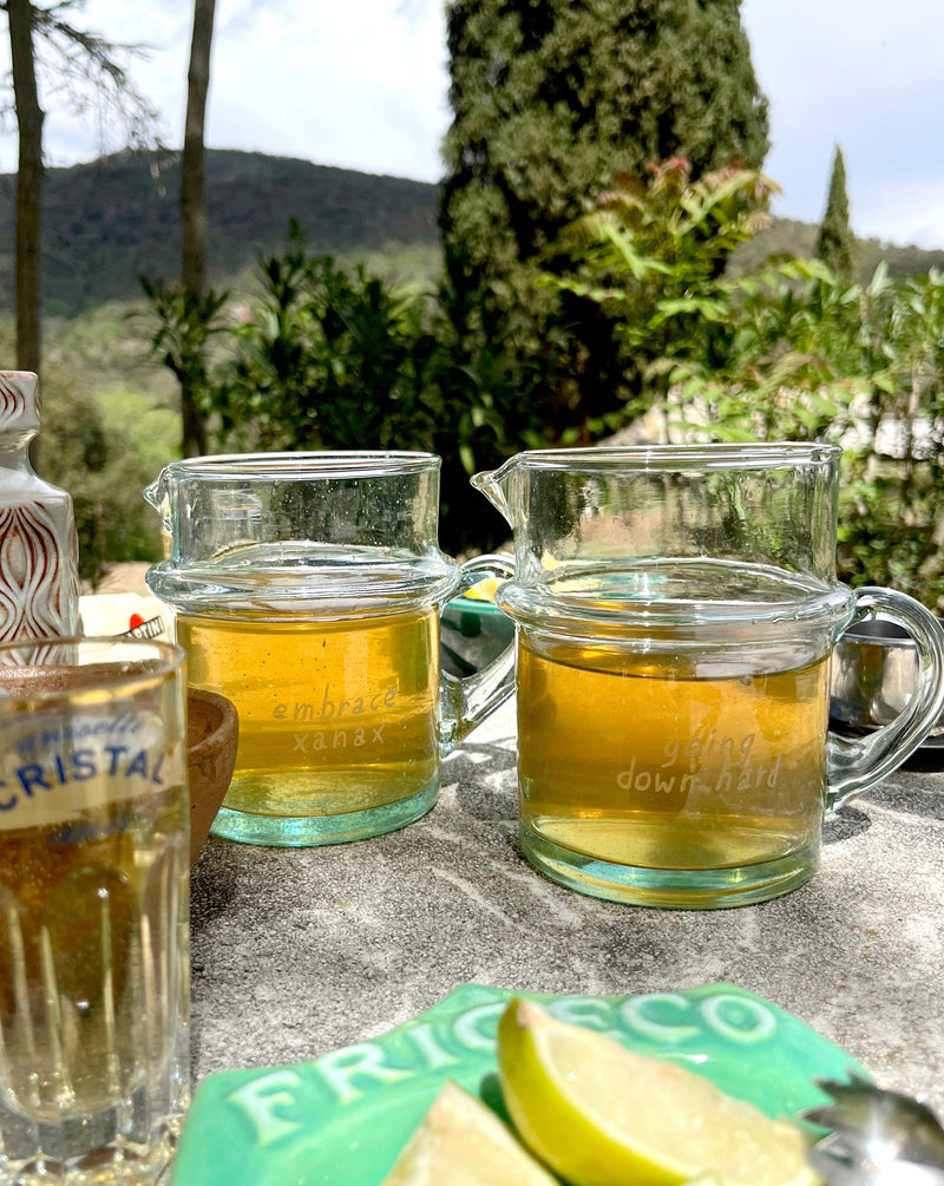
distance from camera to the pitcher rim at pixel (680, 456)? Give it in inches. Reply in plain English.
The camera sees the pitcher rim at pixel (680, 456) at a depth of 17.6 inches.
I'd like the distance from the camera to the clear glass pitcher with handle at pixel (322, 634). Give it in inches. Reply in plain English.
The clear glass pitcher with handle at pixel (322, 634) sits 18.8 inches from the camera.
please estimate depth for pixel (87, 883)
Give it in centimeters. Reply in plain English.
Pixel (87, 883) lies at roughly 33.4 centimeters from the camera.
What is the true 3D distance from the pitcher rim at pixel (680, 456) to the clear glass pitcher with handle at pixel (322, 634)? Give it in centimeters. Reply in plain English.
Measured point to point, the pitcher rim at pixel (680, 456) and the clear glass pitcher with handle at pixel (322, 634) are 11.6 centimeters apart.
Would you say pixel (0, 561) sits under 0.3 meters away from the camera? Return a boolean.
False
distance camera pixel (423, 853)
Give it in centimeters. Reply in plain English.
Along the camera's viewing axis, pixel (423, 853) is 49.0 centimeters out.
